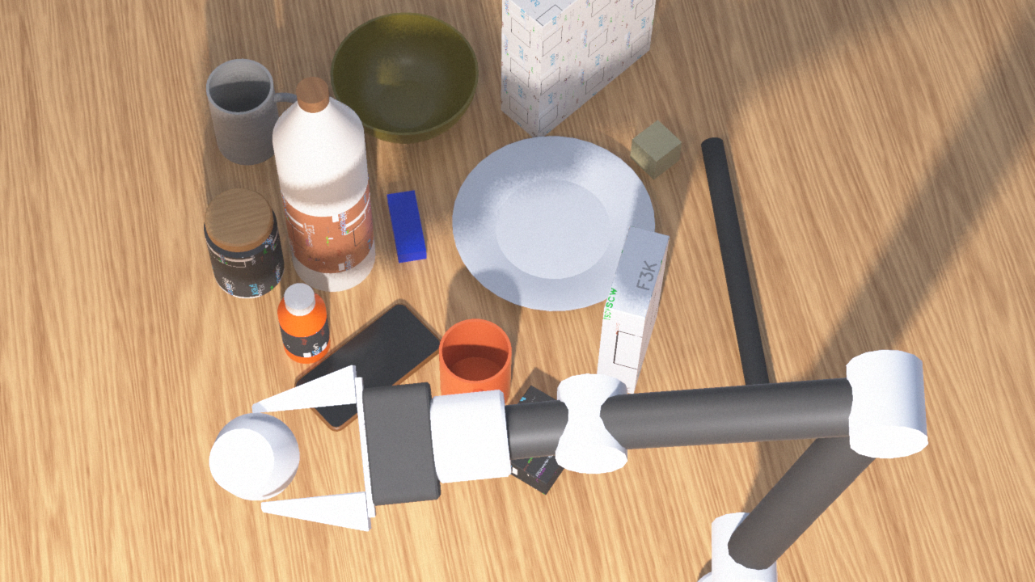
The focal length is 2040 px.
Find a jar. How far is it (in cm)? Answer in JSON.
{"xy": [243, 243], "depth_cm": 203.8}
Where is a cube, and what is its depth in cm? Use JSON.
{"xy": [656, 149], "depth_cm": 218.5}
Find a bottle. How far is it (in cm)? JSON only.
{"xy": [303, 324], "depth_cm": 203.3}
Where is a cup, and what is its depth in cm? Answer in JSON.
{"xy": [255, 457], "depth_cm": 163.5}
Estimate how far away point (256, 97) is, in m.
2.22
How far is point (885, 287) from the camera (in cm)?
215.2
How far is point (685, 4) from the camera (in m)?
2.32
